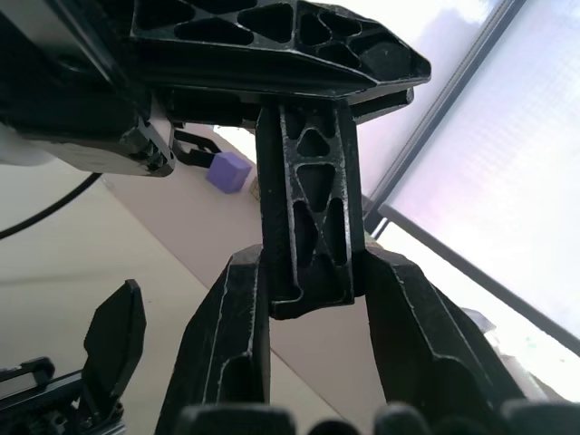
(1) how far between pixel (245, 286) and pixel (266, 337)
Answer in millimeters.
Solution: approximately 11 mm
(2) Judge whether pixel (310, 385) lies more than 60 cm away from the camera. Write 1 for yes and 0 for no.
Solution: 0
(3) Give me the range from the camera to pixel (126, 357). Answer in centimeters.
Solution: approximately 14.6 cm
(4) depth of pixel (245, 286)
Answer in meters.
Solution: approximately 0.074 m
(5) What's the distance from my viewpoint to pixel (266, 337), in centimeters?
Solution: approximately 7.4 cm
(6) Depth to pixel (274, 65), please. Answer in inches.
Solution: approximately 3.3 in
